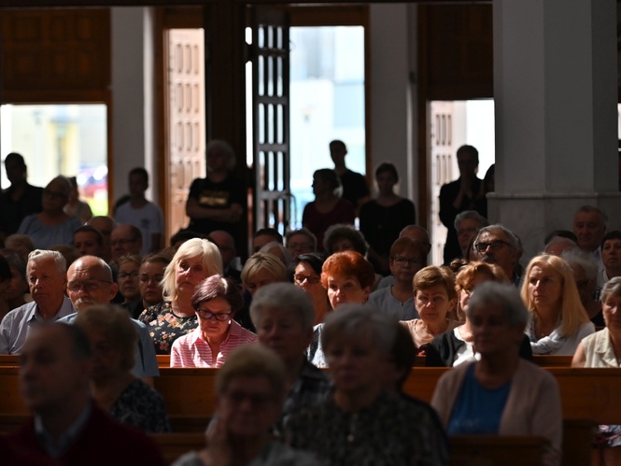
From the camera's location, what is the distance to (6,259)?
14.6m

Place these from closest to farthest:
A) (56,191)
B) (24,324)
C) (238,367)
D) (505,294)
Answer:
(238,367)
(505,294)
(24,324)
(56,191)

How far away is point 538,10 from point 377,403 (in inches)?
416

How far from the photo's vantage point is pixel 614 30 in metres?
18.1

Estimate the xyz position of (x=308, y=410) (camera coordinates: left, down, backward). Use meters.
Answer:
(0.01, 0.54, -7.47)

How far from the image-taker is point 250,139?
22.2 meters

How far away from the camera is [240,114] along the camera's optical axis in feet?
69.4

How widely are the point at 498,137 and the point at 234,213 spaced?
288cm

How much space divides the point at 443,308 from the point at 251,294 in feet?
7.36

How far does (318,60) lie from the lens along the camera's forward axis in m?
56.7

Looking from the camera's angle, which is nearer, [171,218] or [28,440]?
[28,440]

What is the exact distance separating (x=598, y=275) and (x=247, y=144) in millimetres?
7660

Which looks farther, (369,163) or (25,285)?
(369,163)

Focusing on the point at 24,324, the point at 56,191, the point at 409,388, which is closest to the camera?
the point at 409,388

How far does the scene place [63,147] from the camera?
5883 cm

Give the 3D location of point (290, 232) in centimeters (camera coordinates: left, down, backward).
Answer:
(14, -1, -1755)

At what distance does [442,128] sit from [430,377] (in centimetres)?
1909

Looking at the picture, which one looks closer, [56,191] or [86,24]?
[56,191]

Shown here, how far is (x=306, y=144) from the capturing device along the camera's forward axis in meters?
55.1

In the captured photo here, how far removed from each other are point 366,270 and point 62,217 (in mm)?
7365

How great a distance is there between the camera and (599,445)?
11377mm

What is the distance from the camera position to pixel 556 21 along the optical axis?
1763 centimetres

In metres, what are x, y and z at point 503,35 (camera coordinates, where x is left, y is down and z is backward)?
(-1.40, -1.43, -17.86)
